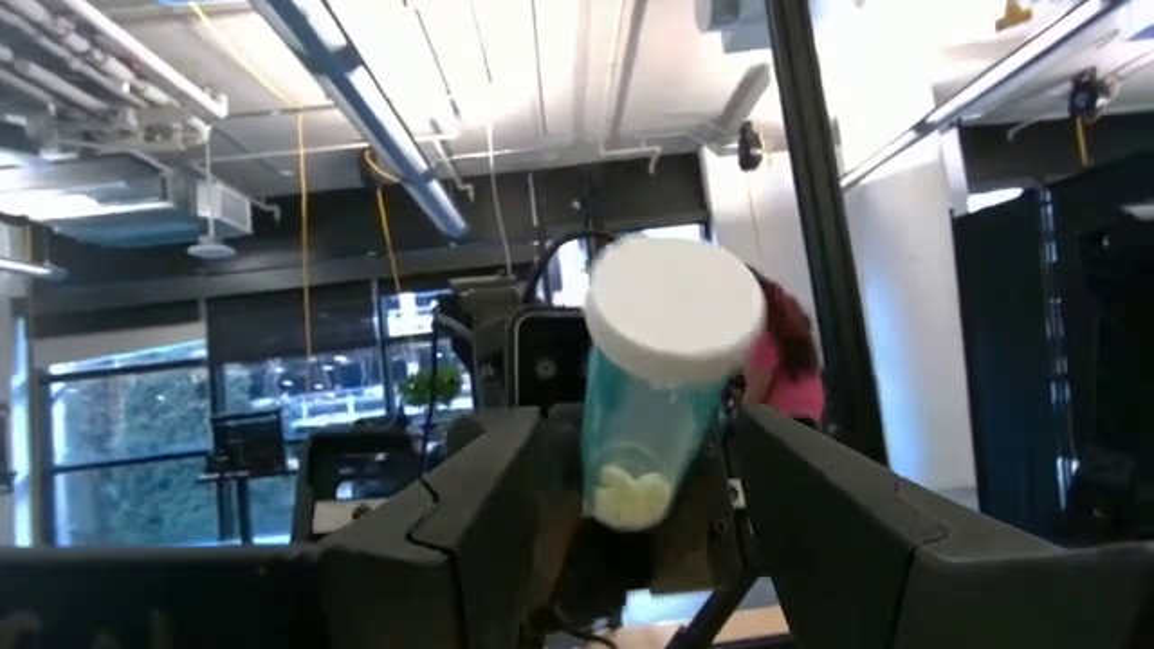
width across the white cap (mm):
24
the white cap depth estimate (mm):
79
